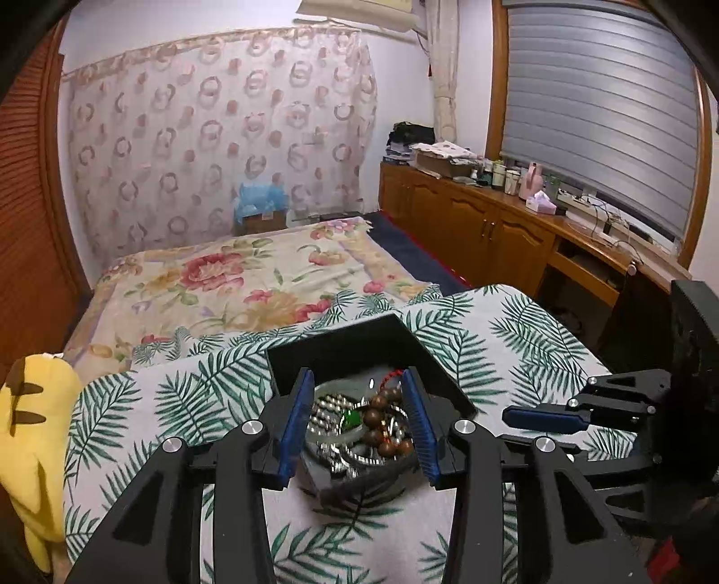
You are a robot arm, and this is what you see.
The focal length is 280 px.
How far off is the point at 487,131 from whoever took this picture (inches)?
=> 59.8 inches
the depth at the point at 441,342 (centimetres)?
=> 31.8 centimetres
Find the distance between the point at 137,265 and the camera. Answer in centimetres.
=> 92.1 centimetres
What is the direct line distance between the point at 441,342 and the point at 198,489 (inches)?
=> 11.7 inches
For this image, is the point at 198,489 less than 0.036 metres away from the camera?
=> no
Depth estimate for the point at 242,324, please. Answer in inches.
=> 28.5 inches
